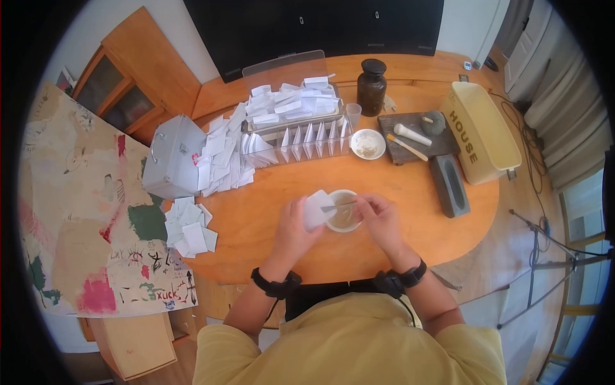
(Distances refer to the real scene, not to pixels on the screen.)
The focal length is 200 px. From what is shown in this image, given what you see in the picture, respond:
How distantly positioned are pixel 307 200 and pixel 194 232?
37.0cm

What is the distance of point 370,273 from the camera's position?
444 millimetres

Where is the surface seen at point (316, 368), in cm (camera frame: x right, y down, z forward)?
(-0.2, 23.2, 18.9)

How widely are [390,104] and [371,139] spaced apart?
0.160 metres

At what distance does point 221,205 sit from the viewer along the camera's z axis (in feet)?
1.740

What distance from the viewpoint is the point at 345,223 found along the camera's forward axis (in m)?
0.458

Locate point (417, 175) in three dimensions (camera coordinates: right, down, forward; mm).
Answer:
(271, -54, 486)

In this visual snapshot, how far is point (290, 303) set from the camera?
2.001 ft

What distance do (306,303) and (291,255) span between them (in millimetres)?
346

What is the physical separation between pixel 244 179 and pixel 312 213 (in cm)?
25.2

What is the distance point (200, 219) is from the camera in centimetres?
50.6

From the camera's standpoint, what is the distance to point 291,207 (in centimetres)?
38.1

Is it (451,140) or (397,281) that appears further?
(451,140)

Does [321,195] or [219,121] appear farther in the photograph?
[219,121]

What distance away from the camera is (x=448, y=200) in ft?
1.368

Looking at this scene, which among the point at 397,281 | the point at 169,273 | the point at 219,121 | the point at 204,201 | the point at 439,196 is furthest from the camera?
the point at 169,273

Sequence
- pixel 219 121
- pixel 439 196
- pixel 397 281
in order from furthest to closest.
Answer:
pixel 219 121 > pixel 439 196 > pixel 397 281

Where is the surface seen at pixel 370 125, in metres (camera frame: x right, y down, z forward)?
(0.160, -0.210, 0.556)

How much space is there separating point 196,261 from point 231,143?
36.4 cm

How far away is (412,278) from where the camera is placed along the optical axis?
306 mm

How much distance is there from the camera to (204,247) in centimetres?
49.6

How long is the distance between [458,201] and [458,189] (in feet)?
0.103

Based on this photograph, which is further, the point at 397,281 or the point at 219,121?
the point at 219,121
